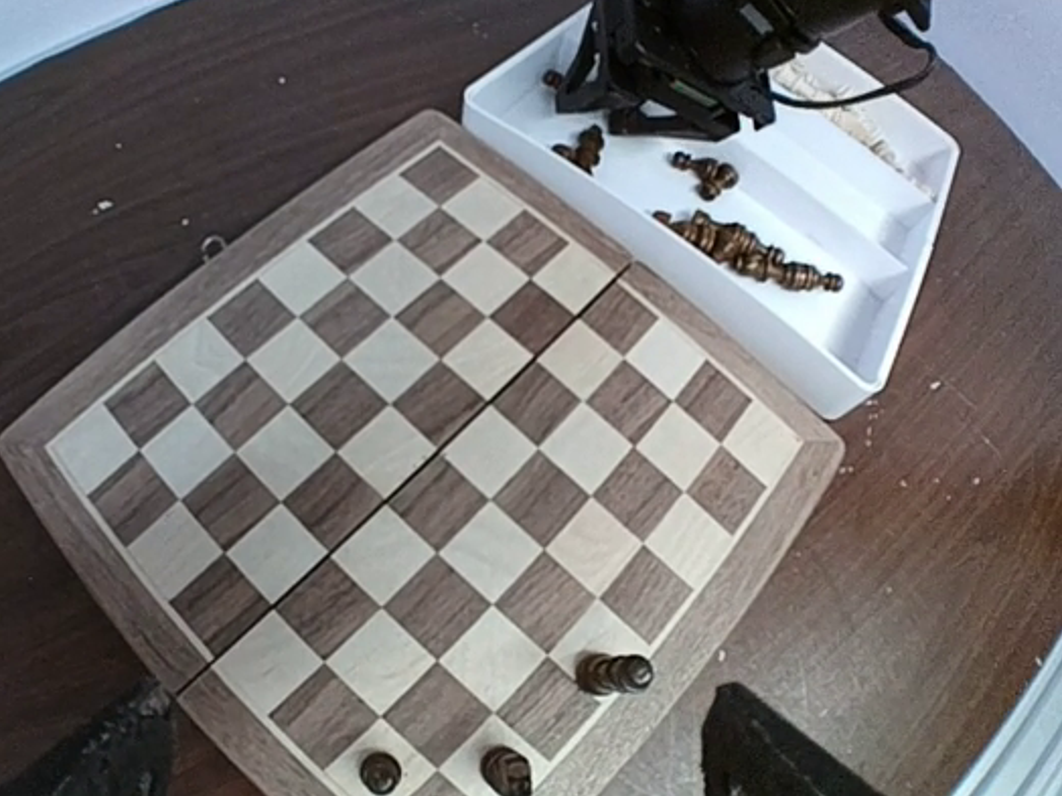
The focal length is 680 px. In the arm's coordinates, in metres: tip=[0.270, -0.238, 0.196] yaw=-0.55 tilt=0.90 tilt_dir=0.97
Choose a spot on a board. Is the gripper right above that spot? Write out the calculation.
Board: pixel (422, 454)
Where the gripper would land: (415, 712)
Gap right in the image: about 0.001 m
Gap up in the image: about 0.104 m
Image right, in the arm's axes = (cos(yaw), sin(yaw)) = (cos(-0.55), sin(-0.55)) = (0.853, -0.523)
Image up, in the arm's axes = (-sin(yaw), cos(yaw)) = (0.523, 0.853)
Move = gap right * image right + gap up * image up = 0.001 * (0.853, -0.523) + 0.104 * (0.523, 0.853) = (0.055, 0.088) m
Target = tip + move = (0.270, -0.238) + (0.055, 0.088) = (0.325, -0.150) m
Distance to move = sqrt(0.055^2 + 0.088^2) = 0.104 m
Lined up (within 0.02 m)? 0.104 >= 0.02, so no
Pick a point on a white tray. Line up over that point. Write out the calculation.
White tray: pixel (813, 193)
Where the gripper would land: (415, 712)
Gap right in the image: about 0.229 m
Gap up in the image: about 0.262 m
Image right, in the arm's axes = (cos(yaw), sin(yaw)) = (cos(-0.55), sin(-0.55)) = (0.853, -0.523)
Image up, in the arm's axes = (-sin(yaw), cos(yaw)) = (0.523, 0.853)
Move = gap right * image right + gap up * image up = 0.229 * (0.853, -0.523) + 0.262 * (0.523, 0.853) = (0.332, 0.104) m
Target = tip + move = (0.270, -0.238) + (0.332, 0.104) = (0.602, -0.134) m
Distance to move = sqrt(0.332^2 + 0.104^2) = 0.348 m
Lined up to begin with (within 0.02 m)? 0.348 >= 0.02, so no
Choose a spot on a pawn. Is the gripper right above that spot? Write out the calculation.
Pawn: pixel (507, 770)
Where the gripper would land: (415, 712)
Gap right in the image: about 0.030 m
Gap up in the image: about -0.020 m
Image right, in the arm's axes = (cos(yaw), sin(yaw)) = (cos(-0.55), sin(-0.55)) = (0.853, -0.523)
Image up, in the arm's axes = (-sin(yaw), cos(yaw)) = (0.523, 0.853)
Move = gap right * image right + gap up * image up = 0.030 * (0.853, -0.523) + (-0.020) * (0.523, 0.853) = (0.015, -0.033) m
Target = tip + move = (0.270, -0.238) + (0.015, -0.033) = (0.285, -0.271) m
Distance to move = sqrt(0.015^2 + (-0.033)^2) = 0.036 m
Lined up (within 0.02 m)? 0.036 >= 0.02, so no
